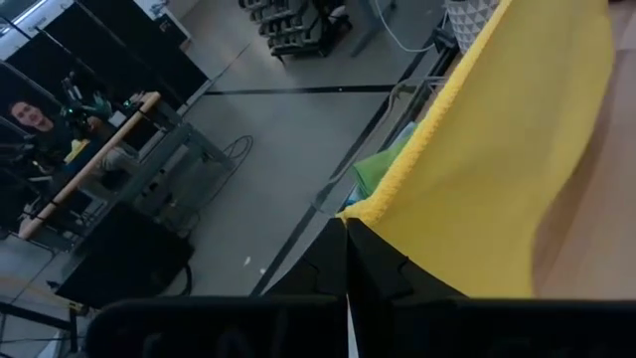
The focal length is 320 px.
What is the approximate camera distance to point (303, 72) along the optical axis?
326.6 centimetres

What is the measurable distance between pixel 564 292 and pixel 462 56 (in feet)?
1.533

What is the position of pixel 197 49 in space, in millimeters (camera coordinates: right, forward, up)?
(-1631, 4232, 1759)

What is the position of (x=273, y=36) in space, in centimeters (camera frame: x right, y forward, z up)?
(-52.7, 361.0, 164.3)

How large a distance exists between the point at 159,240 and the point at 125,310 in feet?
7.857

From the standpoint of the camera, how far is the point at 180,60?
395.3 cm

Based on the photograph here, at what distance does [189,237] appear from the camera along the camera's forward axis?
8.149 ft

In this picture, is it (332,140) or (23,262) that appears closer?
(332,140)

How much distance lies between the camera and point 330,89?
272.6 cm

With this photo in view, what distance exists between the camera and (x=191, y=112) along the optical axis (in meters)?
4.485

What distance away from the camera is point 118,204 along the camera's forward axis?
200.8cm

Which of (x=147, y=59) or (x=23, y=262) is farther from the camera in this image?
(x=147, y=59)

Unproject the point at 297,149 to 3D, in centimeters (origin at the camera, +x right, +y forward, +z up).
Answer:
(-17.1, 241.3, 24.3)

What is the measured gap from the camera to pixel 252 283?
70.26 inches

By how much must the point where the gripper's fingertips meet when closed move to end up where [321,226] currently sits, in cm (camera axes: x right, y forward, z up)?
(-0.5, 166.7, -22.3)

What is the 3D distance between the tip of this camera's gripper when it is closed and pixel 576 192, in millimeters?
380

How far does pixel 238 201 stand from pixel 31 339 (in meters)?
1.747

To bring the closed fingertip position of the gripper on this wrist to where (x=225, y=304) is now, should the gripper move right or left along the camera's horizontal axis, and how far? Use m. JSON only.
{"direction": "left", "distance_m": 0.021}

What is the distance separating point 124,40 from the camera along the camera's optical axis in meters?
3.527

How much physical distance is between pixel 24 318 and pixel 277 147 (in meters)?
2.055

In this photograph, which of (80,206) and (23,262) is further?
(23,262)

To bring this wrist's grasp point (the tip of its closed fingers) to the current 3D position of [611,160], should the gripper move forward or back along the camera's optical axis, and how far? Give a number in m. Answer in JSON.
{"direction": "forward", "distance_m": 0.253}

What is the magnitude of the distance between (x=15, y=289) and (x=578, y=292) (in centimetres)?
322.7

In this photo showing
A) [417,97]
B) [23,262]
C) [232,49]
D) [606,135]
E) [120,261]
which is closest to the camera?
[606,135]

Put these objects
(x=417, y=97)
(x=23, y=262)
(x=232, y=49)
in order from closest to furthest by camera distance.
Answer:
(x=417, y=97), (x=23, y=262), (x=232, y=49)

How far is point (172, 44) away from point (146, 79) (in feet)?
1.797

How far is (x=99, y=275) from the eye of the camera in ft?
6.194
